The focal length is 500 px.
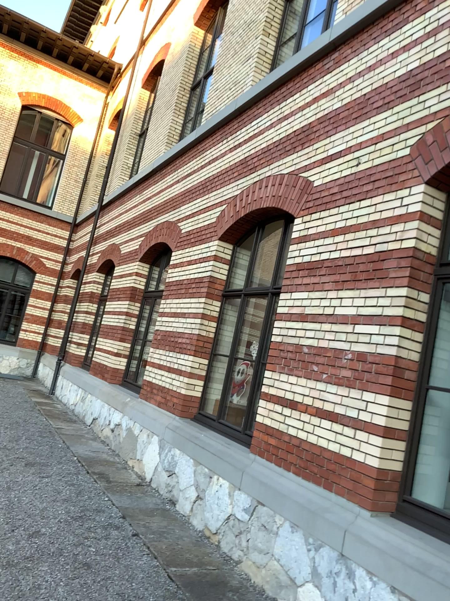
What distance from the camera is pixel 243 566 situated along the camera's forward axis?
162 inches

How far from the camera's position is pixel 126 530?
4484 millimetres

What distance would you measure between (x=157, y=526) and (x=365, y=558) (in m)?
2.24

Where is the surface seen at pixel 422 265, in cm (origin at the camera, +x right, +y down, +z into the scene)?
(140, -20, 351)

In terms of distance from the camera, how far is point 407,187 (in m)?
3.74

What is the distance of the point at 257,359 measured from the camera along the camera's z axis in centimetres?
494

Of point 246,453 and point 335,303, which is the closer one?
point 335,303

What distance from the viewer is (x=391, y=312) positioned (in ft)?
12.0

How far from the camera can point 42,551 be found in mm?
3773

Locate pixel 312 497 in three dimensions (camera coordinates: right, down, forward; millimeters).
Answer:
(659, 1531, 3736)

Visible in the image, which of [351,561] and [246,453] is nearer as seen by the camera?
[351,561]

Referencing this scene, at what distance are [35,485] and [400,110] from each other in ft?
16.0

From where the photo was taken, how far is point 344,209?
436 cm

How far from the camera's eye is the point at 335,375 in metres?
3.95

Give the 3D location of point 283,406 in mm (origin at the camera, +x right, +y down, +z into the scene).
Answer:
(527, 993, 4402)

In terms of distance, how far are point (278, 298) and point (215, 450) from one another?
1.66 meters

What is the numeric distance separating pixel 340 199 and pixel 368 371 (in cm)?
160

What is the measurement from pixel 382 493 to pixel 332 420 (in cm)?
64

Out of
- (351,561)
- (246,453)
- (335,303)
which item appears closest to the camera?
(351,561)

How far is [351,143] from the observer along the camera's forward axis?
4.48 metres

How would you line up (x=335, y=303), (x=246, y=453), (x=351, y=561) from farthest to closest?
1. (x=246, y=453)
2. (x=335, y=303)
3. (x=351, y=561)

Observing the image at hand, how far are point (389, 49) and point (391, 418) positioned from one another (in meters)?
3.13
